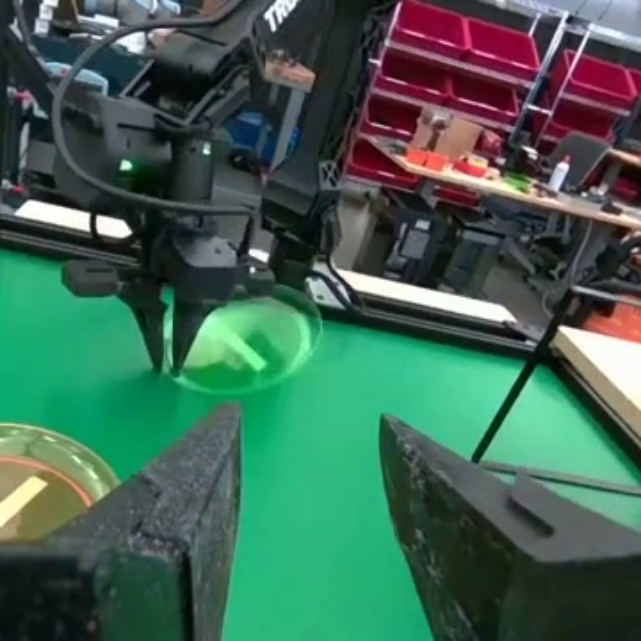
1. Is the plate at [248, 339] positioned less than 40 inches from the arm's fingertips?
Yes
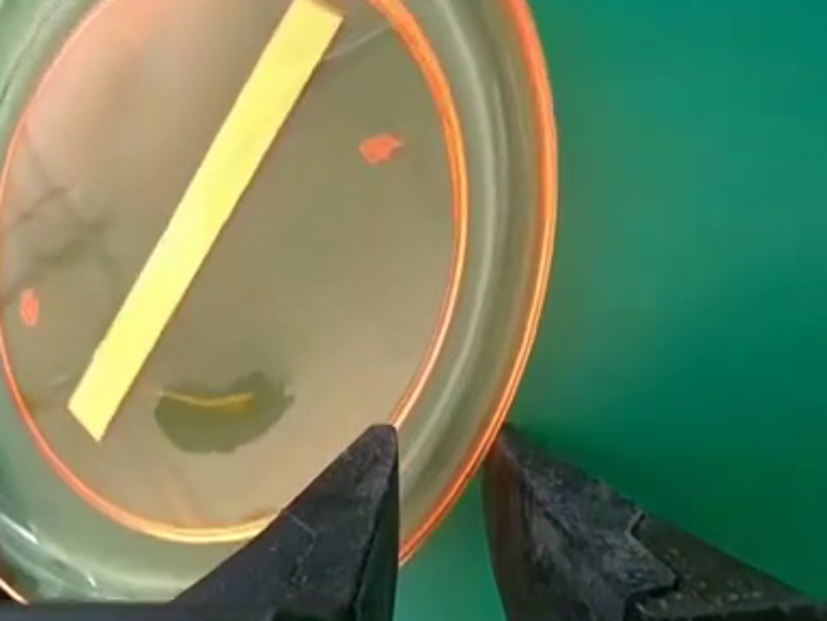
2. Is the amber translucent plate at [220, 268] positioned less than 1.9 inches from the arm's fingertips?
No
